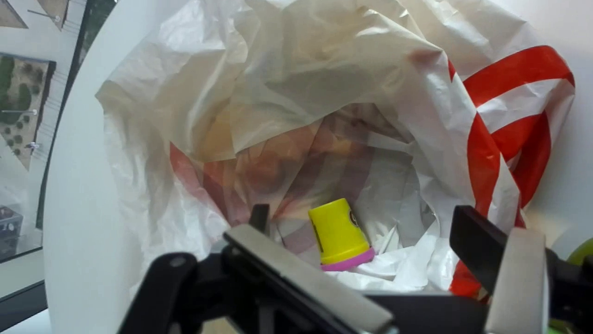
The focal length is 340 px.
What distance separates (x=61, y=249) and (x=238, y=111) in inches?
14.57

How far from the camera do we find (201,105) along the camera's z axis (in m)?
0.282

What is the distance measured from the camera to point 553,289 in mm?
87

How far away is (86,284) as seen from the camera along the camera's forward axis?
18.13 inches

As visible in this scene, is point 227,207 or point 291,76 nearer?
point 291,76

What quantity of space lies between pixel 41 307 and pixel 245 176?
146.7 centimetres

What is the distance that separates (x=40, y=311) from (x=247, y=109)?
153.0 cm

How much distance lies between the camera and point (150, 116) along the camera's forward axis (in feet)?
0.958

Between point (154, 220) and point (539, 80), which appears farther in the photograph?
point (154, 220)

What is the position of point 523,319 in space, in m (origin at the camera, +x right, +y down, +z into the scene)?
(0.048, 0.032, 0.073)

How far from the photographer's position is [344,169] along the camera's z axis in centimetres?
32.2

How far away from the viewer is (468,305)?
0.089m

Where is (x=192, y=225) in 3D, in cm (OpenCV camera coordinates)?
(-9.7, 5.2, 31.4)

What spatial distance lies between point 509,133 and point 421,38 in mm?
91

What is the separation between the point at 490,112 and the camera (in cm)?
24.1

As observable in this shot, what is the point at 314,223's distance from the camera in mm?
302

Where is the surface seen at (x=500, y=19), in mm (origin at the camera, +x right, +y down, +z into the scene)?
(136, -100, 229)

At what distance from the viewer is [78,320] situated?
475 mm

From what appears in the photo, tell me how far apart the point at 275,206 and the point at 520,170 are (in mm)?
209

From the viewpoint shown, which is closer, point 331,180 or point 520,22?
point 520,22

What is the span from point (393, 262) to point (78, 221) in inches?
15.98
